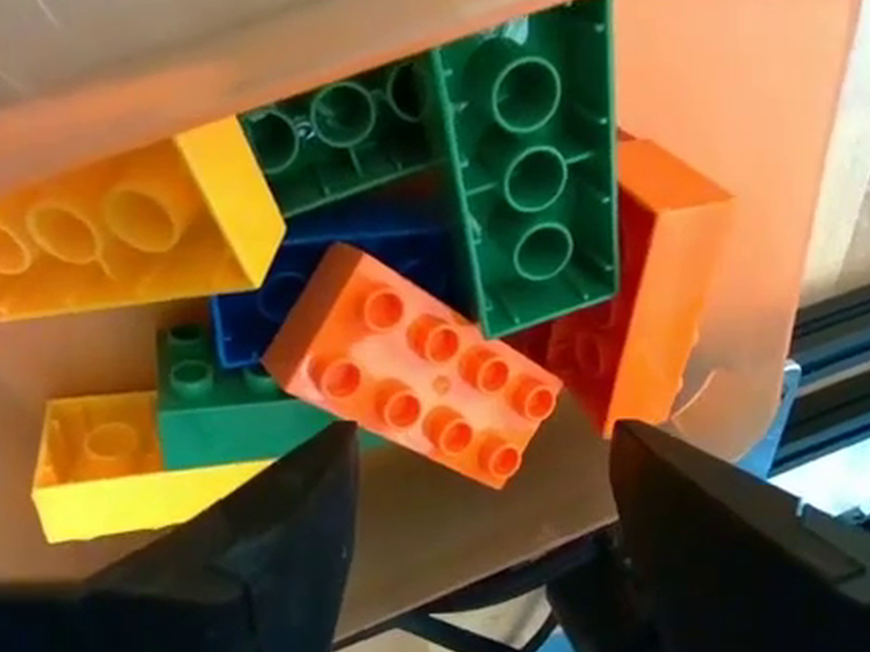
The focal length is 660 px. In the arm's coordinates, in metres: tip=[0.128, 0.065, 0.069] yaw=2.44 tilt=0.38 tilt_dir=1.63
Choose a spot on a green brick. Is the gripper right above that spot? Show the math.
Green brick: at (230, 419)
Spot straight below the gripper: (431, 337)
Error right in the picture ≈ -0.044 m
Error up in the picture ≈ -0.020 m
Picture right, in the arm's axes = (cos(yaw), sin(yaw)) = (cos(2.44), sin(2.44)) = (-0.764, 0.645)
Picture up, in the arm's axes = (-sin(yaw), cos(yaw)) = (-0.645, -0.764)
Move = error right * picture right + error up * picture up = -0.044 * (-0.764, 0.645) + (-0.020) * (-0.645, -0.764) = (0.047, -0.013) m
Goal = tip + move = (0.128, 0.065) + (0.047, -0.013) = (0.175, 0.052) m
Distance to move = sqrt(0.047^2 + (-0.013)^2) = 0.049 m
Lined up (within 0.02 m)? 0.049 >= 0.02, so no
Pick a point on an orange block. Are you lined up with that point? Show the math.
Orange block: at (377, 355)
Spot straight below the gripper: (431, 337)
Error right in the picture ≈ -0.012 m
Error up in the picture ≈ -0.002 m
Picture right, in the arm's axes = (cos(yaw), sin(yaw)) = (cos(2.44), sin(2.44)) = (-0.764, 0.645)
Picture up, in the arm's axes = (-sin(yaw), cos(yaw)) = (-0.645, -0.764)
Move = error right * picture right + error up * picture up = -0.012 * (-0.764, 0.645) + (-0.002) * (-0.645, -0.764) = (0.010, -0.006) m
Goal = tip + move = (0.128, 0.065) + (0.010, -0.006) = (0.138, 0.059) m
Distance to move = sqrt(0.010^2 + (-0.006)^2) = 0.012 m
Lined up (within 0.02 m)? 0.012 < 0.02, so yes
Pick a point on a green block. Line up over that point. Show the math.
Green block: at (516, 79)
Spot straight below the gripper: (431, 337)
Error right in the picture ≈ 0.018 m
Error up in the picture ≈ 0.049 m
Picture right, in the arm's axes = (cos(yaw), sin(yaw)) = (cos(2.44), sin(2.44)) = (-0.764, 0.645)
Picture up, in the arm's axes = (-sin(yaw), cos(yaw)) = (-0.645, -0.764)
Move = error right * picture right + error up * picture up = 0.018 * (-0.764, 0.645) + 0.049 * (-0.645, -0.764) = (-0.045, -0.026) m
Goal = tip + move = (0.128, 0.065) + (-0.045, -0.026) = (0.083, 0.039) m
Distance to move = sqrt((-0.045)^2 + (-0.026)^2) = 0.052 m
Lined up before moving (within 0.02 m)? 0.052 >= 0.02, so no
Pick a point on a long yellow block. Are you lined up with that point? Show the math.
Long yellow block: at (103, 492)
Spot straight below the gripper: (431, 337)
Error right in the picture ≈ -0.075 m
Error up in the picture ≈ -0.036 m
Picture right, in the arm's axes = (cos(yaw), sin(yaw)) = (cos(2.44), sin(2.44)) = (-0.764, 0.645)
Picture up, in the arm's axes = (-sin(yaw), cos(yaw)) = (-0.645, -0.764)
Move = error right * picture right + error up * picture up = -0.075 * (-0.764, 0.645) + (-0.036) * (-0.645, -0.764) = (0.081, -0.021) m
Goal = tip + move = (0.128, 0.065) + (0.081, -0.021) = (0.209, 0.044) m
Distance to move = sqrt(0.081^2 + (-0.021)^2) = 0.084 m
Lined up (within 0.02 m)? 0.084 >= 0.02, so no
